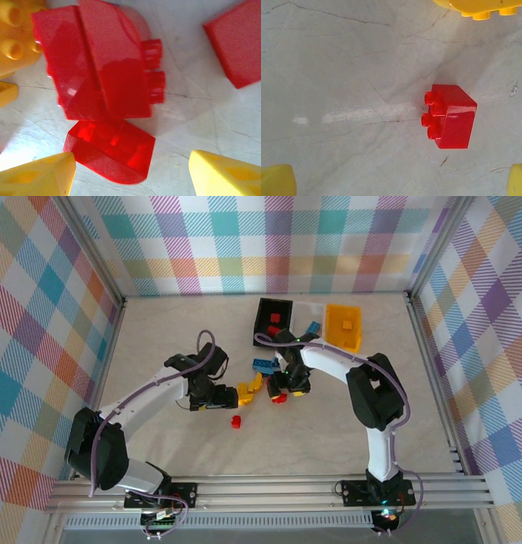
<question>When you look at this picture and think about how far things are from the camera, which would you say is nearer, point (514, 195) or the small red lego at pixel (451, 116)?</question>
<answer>point (514, 195)</answer>
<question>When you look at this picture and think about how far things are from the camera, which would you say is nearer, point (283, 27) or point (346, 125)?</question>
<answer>point (283, 27)</answer>
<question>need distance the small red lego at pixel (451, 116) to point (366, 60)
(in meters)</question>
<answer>0.063 m</answer>
